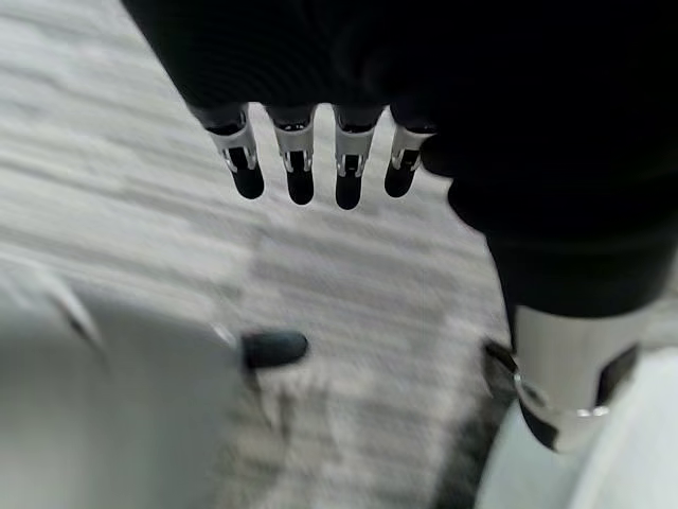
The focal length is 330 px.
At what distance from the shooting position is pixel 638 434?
236 mm

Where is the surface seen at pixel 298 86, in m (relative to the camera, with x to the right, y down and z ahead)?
(-0.011, -0.041, 0.073)

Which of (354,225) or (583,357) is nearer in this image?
(583,357)

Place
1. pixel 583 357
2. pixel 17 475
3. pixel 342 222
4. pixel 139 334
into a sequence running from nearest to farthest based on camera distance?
pixel 583 357 < pixel 17 475 < pixel 139 334 < pixel 342 222

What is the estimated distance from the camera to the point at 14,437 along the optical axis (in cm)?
13.7

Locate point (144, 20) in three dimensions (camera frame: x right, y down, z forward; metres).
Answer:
(-0.040, -0.051, 0.066)

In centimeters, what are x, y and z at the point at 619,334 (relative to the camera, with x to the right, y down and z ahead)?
(6.5, 1.5, 7.9)

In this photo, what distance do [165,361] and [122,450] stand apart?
2.18 inches

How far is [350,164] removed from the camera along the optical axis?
0.168m

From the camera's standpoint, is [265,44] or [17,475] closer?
[265,44]

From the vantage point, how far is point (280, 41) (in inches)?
2.42

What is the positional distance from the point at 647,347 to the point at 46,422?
419 mm

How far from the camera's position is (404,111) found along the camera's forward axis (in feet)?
0.213

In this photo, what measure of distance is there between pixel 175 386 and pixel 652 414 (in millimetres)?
340

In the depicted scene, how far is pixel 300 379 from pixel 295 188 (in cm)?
37.8

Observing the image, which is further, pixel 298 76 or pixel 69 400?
pixel 69 400

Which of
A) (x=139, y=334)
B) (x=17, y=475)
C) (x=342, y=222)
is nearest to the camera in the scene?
(x=17, y=475)

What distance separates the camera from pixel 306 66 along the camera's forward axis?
0.066 m

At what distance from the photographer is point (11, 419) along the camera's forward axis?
13.6cm

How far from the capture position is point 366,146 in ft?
0.526

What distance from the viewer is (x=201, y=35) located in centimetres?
6.4

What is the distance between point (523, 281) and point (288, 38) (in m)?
0.068

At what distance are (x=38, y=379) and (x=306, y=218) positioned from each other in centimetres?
42.9
